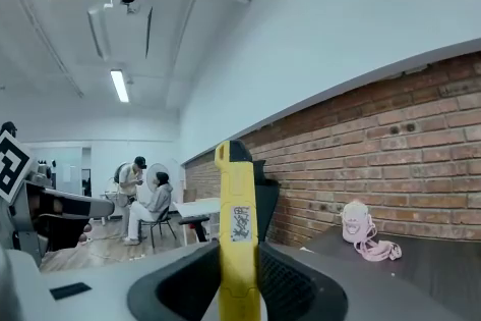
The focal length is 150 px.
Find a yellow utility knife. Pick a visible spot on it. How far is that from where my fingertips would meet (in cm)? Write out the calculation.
Where the fingertips would meet: at (233, 238), depth ~ 10.7 cm
Yellow utility knife: at (239, 300), depth ~ 8.9 cm
Ahead = object depth - fingertip depth = 8.9 - 10.7 = -1.8 cm
Right of the fingertips ~ 0.5 cm
Down from the fingertips ~ 4.2 cm
Distance = sqrt(ahead**2 + right**2 + down**2) = sqrt((-1.8)**2 + 0.5**2 + 4.2**2) = 4.6 cm
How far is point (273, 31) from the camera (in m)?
0.877
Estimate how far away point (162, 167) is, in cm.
347.5
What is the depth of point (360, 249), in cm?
43.3
